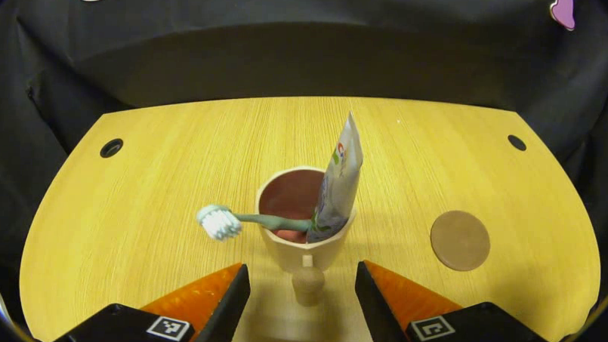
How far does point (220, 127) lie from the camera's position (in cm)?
36.6

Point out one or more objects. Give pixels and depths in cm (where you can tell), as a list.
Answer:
- toothpaste tube [339, 184]
- beige cup [303, 248]: 14.6 cm
- wooden counter [152, 194]: 27.3 cm
- round brown coaster [459, 240]: 22.7 cm
- toothbrush [251, 220]

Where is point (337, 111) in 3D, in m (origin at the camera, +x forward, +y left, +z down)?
(0.395, -0.057, -0.115)

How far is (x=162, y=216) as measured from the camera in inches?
9.92

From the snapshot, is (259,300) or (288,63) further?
(288,63)

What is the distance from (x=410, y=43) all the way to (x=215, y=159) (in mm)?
364

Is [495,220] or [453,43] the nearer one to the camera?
[495,220]

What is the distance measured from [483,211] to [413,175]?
0.116 m

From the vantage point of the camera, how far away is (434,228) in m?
0.240

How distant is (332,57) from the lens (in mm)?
345

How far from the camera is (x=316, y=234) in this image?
0.543 ft

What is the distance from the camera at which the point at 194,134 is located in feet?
1.169

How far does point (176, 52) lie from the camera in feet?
1.029

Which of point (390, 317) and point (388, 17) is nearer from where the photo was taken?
point (390, 317)

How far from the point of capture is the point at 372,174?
0.297m

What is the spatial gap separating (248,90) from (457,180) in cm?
37.5

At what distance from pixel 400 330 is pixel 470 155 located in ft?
1.160

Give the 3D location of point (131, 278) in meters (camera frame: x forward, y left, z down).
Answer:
(0.192, 0.192, 0.134)
